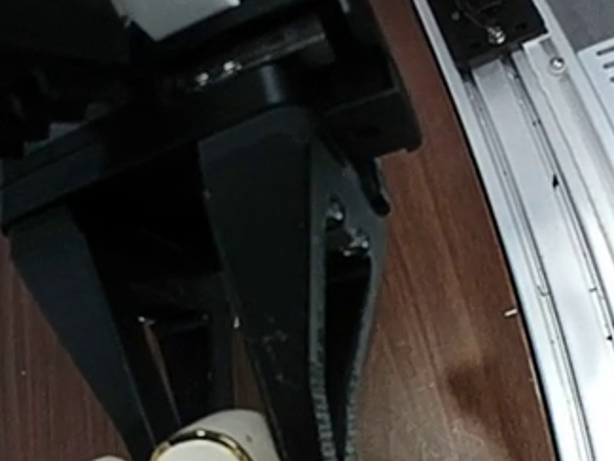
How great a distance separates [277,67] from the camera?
11.4 centimetres

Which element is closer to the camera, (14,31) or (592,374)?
(14,31)

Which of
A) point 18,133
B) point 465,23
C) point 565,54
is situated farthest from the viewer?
point 465,23

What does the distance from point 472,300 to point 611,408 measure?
103 millimetres

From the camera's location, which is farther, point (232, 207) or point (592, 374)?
point (592, 374)

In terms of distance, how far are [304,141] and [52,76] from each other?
0.047 metres

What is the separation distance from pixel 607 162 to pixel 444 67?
0.133m

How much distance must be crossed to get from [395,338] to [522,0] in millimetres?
243

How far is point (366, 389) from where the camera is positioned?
1.230ft

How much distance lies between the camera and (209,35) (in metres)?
0.117

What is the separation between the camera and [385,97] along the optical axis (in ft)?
0.424

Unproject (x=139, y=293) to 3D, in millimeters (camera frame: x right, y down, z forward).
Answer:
(-36, 14, 134)

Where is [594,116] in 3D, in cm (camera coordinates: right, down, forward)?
(17.9, -7.0, 36.7)

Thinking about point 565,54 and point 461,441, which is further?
point 565,54

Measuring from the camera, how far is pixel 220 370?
156 mm

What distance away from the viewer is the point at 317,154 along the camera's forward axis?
0.115m

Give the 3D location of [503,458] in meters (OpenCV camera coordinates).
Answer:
(0.110, 0.123, 0.325)

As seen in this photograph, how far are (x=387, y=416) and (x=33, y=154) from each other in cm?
28.9

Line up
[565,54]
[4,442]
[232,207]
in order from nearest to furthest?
1. [232,207]
2. [565,54]
3. [4,442]

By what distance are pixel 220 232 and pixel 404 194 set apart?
31.0 centimetres

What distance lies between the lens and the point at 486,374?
34.6 cm

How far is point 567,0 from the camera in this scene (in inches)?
15.76

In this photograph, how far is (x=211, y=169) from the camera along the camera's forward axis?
0.111 metres
